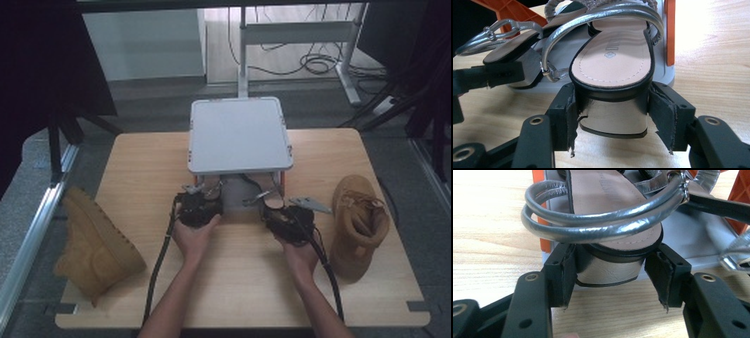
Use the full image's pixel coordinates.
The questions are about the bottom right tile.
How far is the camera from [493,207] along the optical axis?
0.142 meters

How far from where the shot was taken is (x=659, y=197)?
2.79 inches

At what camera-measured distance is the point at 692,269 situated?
0.156 meters

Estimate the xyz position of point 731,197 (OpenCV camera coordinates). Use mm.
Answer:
(170, -75, 197)

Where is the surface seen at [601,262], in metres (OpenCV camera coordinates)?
(0.000, 0.005, 0.081)

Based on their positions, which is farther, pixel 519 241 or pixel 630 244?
pixel 519 241

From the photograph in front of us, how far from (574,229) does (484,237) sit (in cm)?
10.4

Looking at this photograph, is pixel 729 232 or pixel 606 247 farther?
pixel 729 232

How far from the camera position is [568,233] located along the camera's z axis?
67 millimetres

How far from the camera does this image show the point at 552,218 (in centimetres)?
7.1

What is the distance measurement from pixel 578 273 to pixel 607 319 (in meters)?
0.047

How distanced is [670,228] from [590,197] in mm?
118

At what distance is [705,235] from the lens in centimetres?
18.3

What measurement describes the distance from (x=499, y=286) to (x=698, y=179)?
0.807ft

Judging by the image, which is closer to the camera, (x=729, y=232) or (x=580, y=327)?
(x=580, y=327)

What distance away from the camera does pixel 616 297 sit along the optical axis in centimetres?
12.7

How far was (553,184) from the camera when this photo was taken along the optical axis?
0.361 ft
